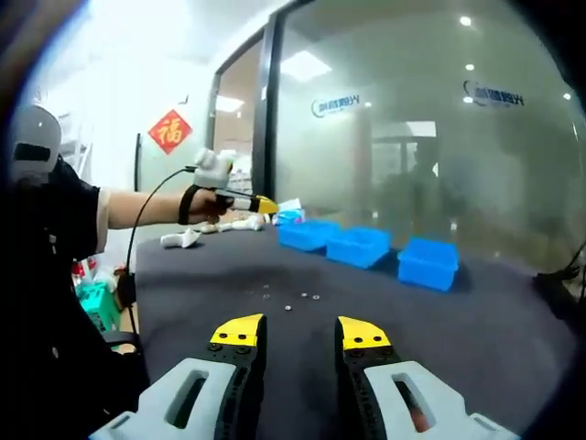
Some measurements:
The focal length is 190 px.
- depth gap pixel <363, 167> vs pixel <215, 211>: 31.9 cm
- camera depth of pixel <374, 251>: 39.4 cm
- pixel <215, 211> / pixel <290, 60> distance: 101.9 cm
- pixel <307, 370> observed depth: 14.9 cm
